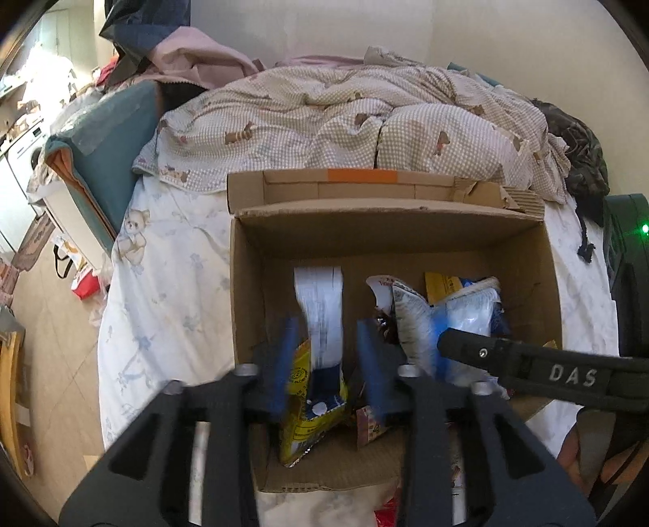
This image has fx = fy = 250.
Input: Where along the depth axis is pixel (492, 176), counting from the camera (m)?
Output: 0.347
Input: Estimate how far from the lens pixel (377, 79) is. Give it in m.
Output: 0.472
Input: Find the distance between the open cardboard box at (405, 226) and the camera. Give it in m.
Output: 0.183
Input: For this image, determine the depth of the checked duvet at (365, 121). Give it in m.
Output: 0.410
Input: How far from the camera would you say pixel (223, 102) is (m)?
Output: 0.469
Input: what is distance of pixel (164, 92) to the camera
Give it in m.
Output: 0.503
